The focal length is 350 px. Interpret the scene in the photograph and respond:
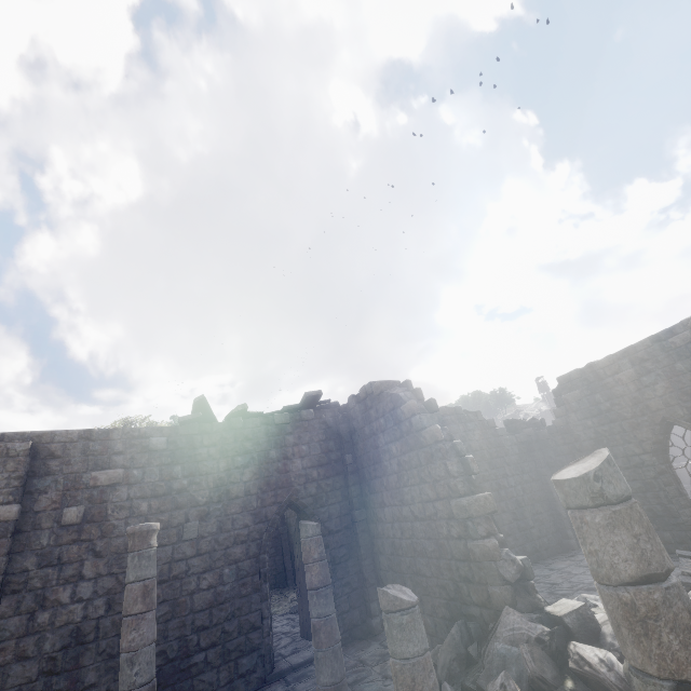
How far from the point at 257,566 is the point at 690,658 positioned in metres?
9.96

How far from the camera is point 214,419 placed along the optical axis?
463 inches

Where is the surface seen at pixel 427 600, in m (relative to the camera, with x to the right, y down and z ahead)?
(2.01, 6.29, 8.52)

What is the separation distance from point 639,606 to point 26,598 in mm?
11325

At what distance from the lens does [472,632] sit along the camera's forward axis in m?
7.09

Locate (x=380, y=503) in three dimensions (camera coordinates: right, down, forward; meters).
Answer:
(1.07, 4.82, 10.54)

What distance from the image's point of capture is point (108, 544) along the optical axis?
344 inches

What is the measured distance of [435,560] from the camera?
828cm

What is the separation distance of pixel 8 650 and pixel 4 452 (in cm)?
416

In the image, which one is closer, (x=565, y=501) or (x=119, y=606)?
(x=565, y=501)

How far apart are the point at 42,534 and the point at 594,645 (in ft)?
37.9

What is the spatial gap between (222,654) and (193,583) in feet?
5.93

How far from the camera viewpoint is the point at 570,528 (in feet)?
48.2

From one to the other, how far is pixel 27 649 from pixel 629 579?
37.0 ft

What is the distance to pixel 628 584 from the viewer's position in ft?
8.04

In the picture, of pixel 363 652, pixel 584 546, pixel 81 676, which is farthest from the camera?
pixel 363 652

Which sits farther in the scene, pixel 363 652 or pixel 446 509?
pixel 363 652

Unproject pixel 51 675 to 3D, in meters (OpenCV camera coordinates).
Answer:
(-6.31, 7.07, 7.41)

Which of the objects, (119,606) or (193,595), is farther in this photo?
(193,595)

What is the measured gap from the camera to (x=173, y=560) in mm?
9133

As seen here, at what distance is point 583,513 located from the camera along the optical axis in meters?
2.71

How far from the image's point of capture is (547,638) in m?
5.50

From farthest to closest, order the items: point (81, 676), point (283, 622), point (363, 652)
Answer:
point (283, 622), point (363, 652), point (81, 676)
